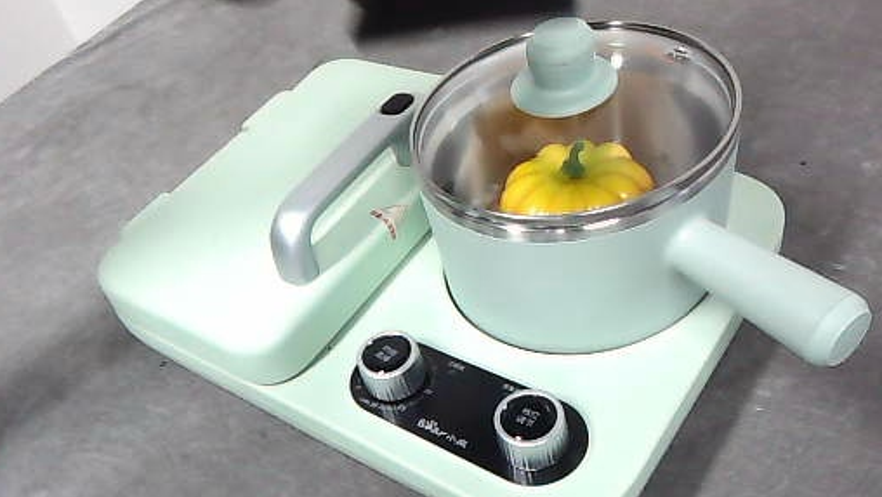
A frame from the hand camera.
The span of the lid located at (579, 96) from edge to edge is 10 centimeters.
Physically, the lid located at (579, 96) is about 15 centimeters in length.
